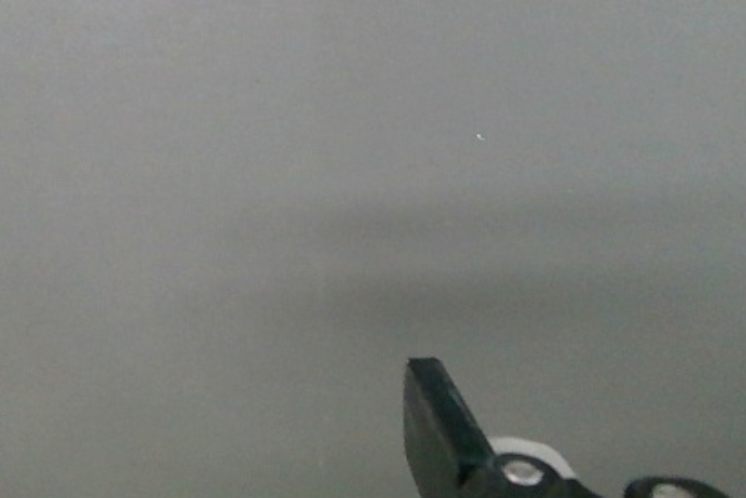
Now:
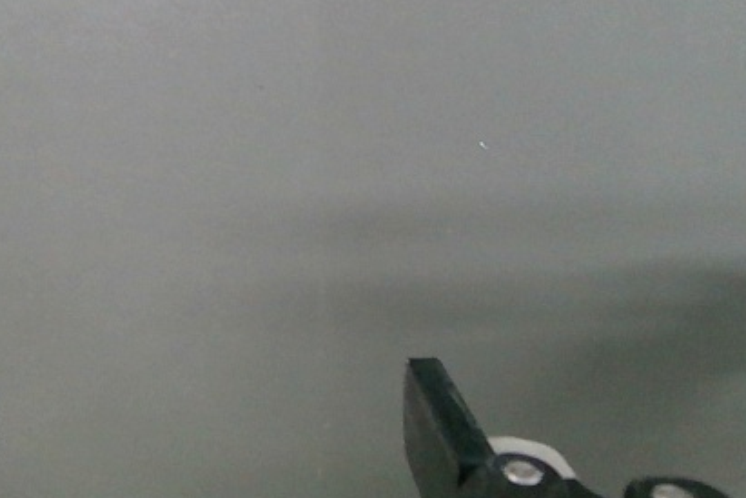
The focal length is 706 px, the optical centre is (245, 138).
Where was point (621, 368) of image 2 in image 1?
[622, 360]
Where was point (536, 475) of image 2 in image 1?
on the gripper
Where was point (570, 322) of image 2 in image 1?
[570, 315]
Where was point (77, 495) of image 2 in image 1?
[78, 491]
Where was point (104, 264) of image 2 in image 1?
[103, 260]
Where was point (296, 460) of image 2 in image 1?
[297, 455]
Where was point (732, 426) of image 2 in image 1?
[734, 418]
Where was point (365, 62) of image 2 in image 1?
[361, 56]
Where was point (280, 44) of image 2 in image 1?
[276, 39]
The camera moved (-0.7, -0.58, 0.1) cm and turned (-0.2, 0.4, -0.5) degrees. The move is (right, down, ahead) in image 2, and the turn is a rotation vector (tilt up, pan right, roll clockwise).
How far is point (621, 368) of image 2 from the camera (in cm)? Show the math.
Same point in image 1: (622, 360)
Lens distortion: small
Without the rotation = (622, 360) rotated by (0.2, -0.4, 0.5) degrees = (613, 360)
Disparity in x = 613 − 621 = -8 px, too small to triangulate
Depth ≈ 61.7 cm
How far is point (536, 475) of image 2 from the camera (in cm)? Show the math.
Same point in image 1: it moves with the camera, so can't triangulate
Depth ≈ 10.4 cm
